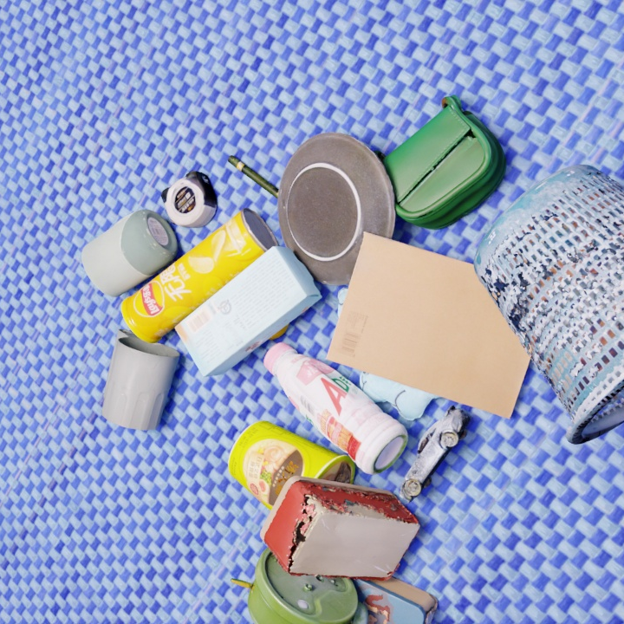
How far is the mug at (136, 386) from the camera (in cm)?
106.2
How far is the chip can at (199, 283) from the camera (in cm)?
101.5
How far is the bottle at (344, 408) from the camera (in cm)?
93.0
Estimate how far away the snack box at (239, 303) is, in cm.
96.0
